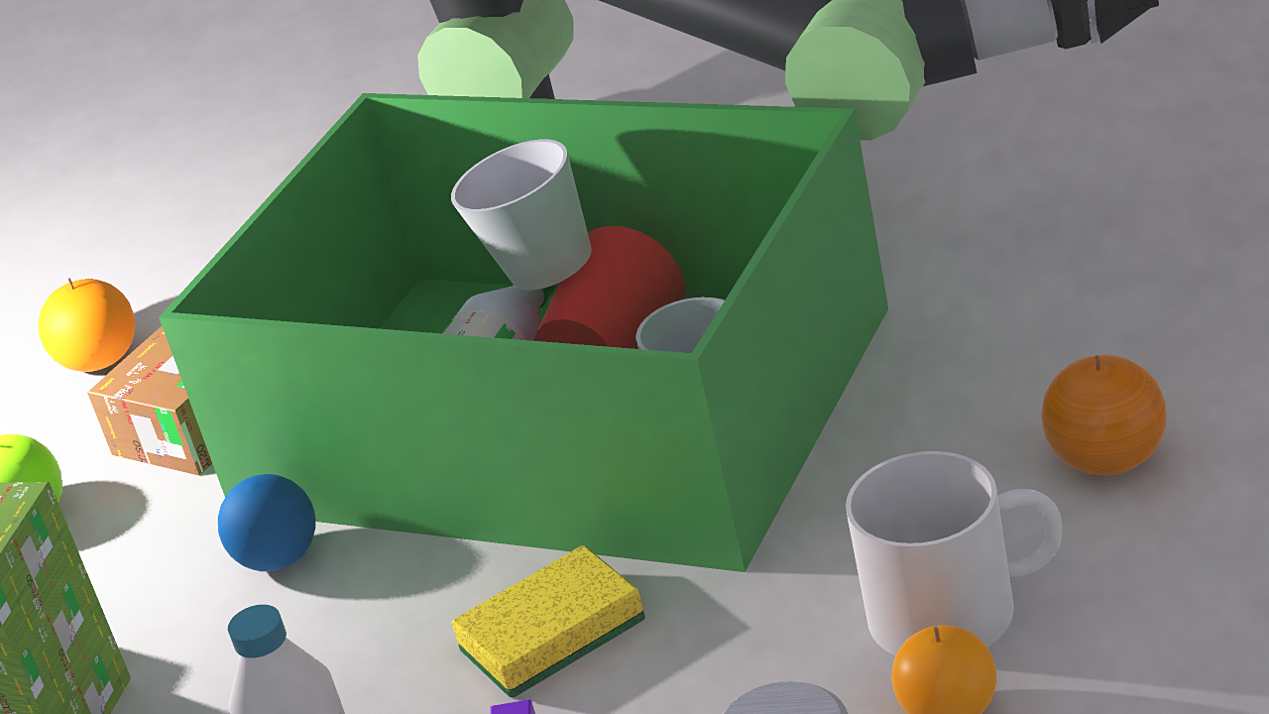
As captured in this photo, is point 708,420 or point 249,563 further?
point 249,563

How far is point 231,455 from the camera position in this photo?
5.730 ft

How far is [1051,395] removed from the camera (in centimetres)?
160.4

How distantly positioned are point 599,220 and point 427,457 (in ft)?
0.96

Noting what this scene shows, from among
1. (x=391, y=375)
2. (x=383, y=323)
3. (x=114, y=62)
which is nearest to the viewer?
(x=391, y=375)

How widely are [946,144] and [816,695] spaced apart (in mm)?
766

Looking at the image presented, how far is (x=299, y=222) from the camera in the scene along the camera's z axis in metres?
1.83

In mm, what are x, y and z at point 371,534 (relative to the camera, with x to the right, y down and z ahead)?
(-183, 123, 1729)

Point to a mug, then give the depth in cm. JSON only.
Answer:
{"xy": [942, 568], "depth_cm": 146.7}

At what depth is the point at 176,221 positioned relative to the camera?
2.15m

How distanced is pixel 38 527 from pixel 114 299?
17.18 inches

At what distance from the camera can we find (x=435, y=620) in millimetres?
1637

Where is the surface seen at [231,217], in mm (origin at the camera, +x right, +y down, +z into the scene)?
(-346, -120, 2141)

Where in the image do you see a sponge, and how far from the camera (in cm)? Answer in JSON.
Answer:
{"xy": [548, 621], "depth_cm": 157.3}

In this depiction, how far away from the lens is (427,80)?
2.02m

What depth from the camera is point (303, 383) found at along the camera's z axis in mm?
1672

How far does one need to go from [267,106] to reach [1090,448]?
3.272 ft

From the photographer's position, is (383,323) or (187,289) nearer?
(187,289)

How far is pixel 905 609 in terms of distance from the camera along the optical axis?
1490mm
